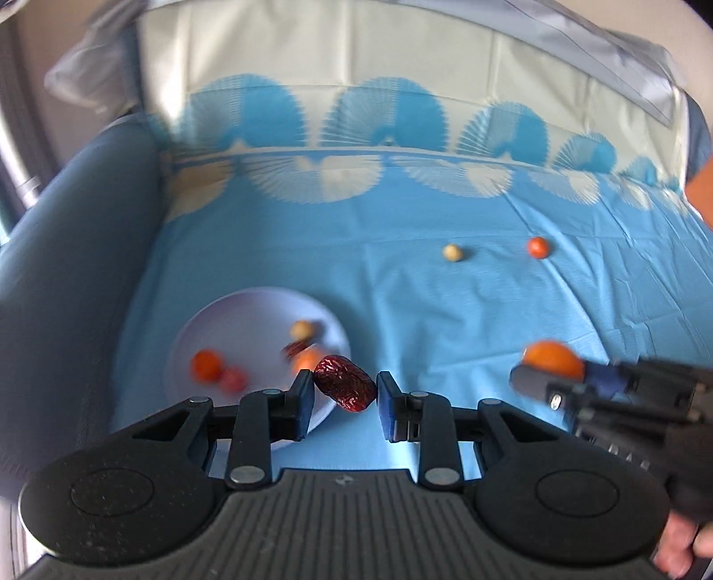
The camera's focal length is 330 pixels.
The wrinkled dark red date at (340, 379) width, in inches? 0.7 inches
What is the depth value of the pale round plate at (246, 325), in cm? 37.6 centimeters
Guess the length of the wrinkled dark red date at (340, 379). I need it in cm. 2.9 centimeters
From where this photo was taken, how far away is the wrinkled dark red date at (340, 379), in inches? 5.6 inches
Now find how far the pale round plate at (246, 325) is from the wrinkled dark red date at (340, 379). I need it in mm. 260 millimeters
